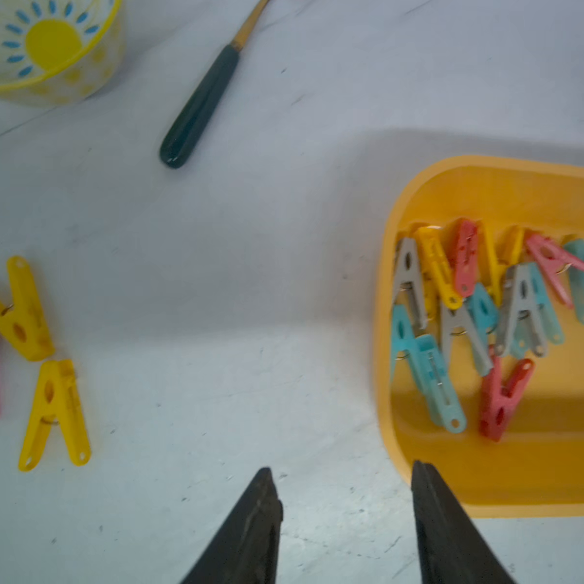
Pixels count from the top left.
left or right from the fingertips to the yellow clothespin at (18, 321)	left
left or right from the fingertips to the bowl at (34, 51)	left
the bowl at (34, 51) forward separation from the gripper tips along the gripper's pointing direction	0.171 m
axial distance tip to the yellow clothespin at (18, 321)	0.090 m
